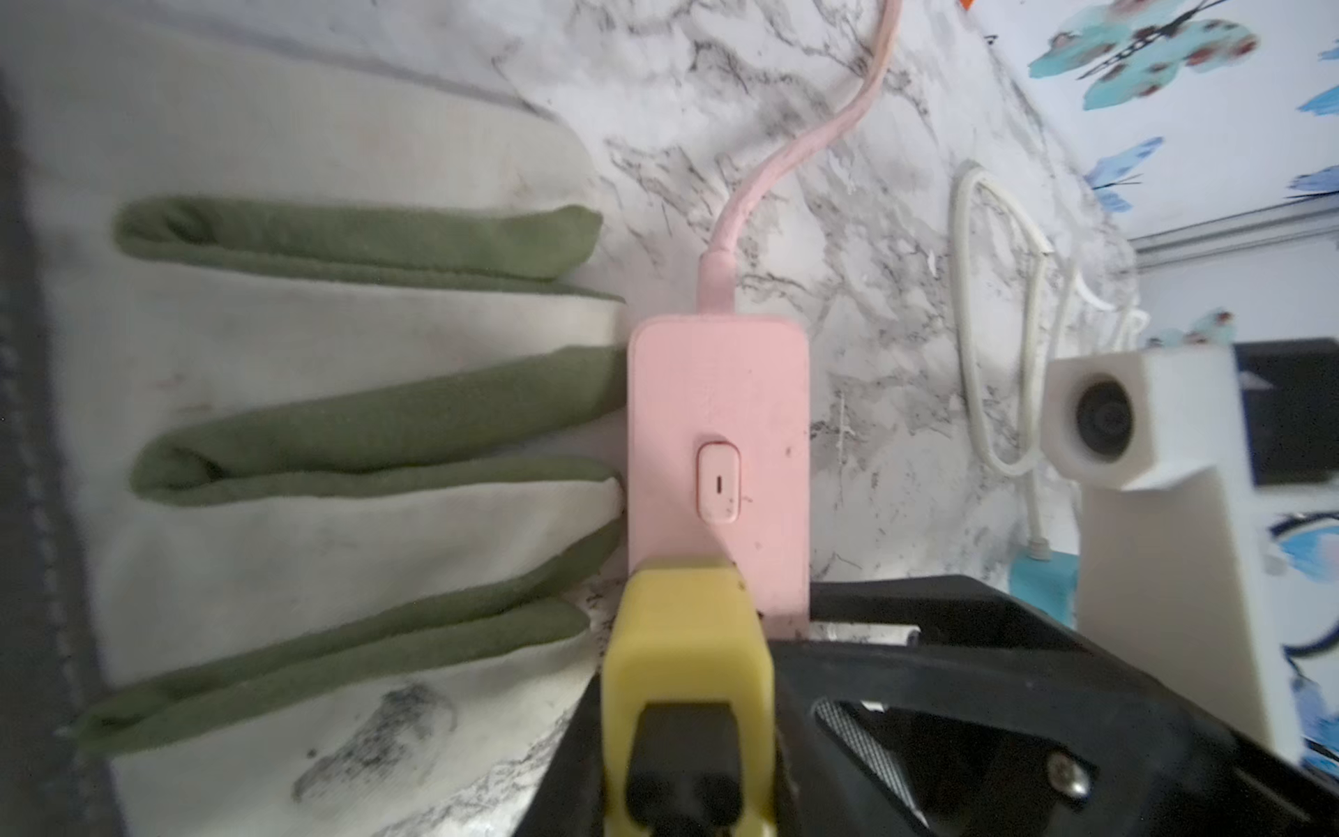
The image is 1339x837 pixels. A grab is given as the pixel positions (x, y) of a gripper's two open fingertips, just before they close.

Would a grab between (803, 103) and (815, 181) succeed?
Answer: Yes

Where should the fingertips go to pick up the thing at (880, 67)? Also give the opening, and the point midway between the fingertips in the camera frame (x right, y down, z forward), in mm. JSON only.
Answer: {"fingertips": [[792, 61], [838, 206]], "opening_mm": 51, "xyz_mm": [54, -104, 181]}

